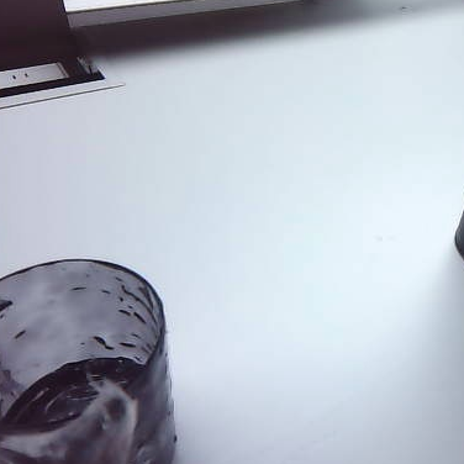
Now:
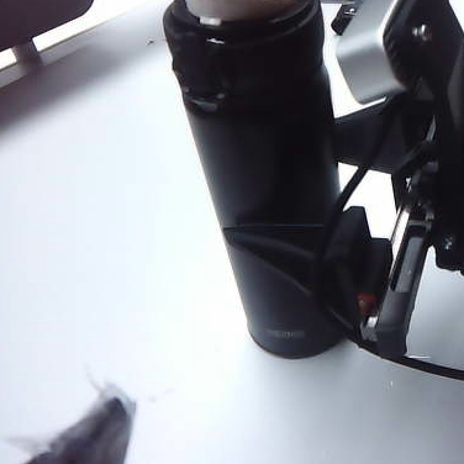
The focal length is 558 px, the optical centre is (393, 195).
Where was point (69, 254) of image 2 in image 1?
[327, 131]
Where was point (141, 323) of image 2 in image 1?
[373, 193]
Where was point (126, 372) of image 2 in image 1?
[360, 218]
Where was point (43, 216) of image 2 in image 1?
[311, 100]
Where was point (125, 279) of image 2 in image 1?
[364, 161]
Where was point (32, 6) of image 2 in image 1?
out of view
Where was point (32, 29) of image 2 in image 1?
out of view
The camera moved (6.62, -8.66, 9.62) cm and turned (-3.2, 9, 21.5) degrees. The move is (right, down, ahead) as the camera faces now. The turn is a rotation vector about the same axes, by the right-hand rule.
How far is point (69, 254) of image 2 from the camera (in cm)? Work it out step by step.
In image 1: (327, 131)
Lens distortion: small
Without the rotation = (327, 131) rotated by (3.2, -9, -21.5) degrees = (211, 144)
Disparity in x = 211 − 69 = 142 px
Pixels from centre = 211 − 393 = -182 px
Depth = (focal length × move right − pixels from centre × move ahead) / disparity = (558 × 6.62 − (-182) × 9.62) / 142 = (3693.96 − (-1750.84)) / 142 = 5444.8 / 142 = 38.3 cm
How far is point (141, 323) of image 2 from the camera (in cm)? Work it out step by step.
In image 1: (373, 193)
Lens distortion: small
Without the rotation = (373, 193) rotated by (3.2, -9, -21.5) degrees = (281, 186)
Disparity in x = 281 − 141 = 140 px
Pixels from centre = 281 − 393 = -112 px
Depth = (focal length × move right − pixels from centre × move ahead) / disparity = (558 × 6.62 − (-112) × 9.62) / 140 = (3693.96 − (-1077.44)) / 140 = 4771.4 / 140 = 34.1 cm
